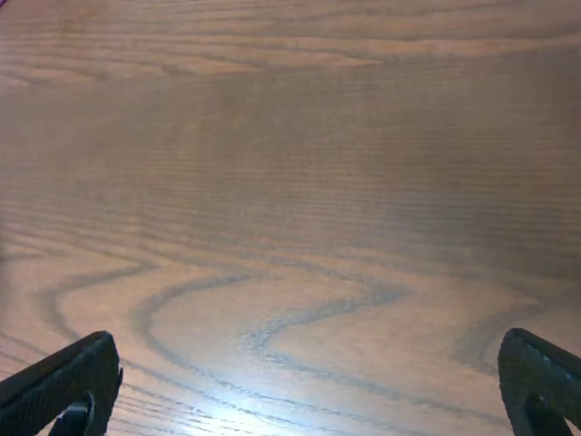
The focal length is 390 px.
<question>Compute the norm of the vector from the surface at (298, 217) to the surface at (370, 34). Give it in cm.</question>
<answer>16.6 cm</answer>
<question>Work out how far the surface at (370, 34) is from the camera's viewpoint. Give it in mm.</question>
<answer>322 mm</answer>
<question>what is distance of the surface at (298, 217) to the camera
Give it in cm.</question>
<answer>29.2 cm</answer>
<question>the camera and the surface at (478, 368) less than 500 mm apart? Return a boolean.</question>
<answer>true</answer>
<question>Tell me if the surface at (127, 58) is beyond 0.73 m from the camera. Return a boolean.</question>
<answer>false</answer>
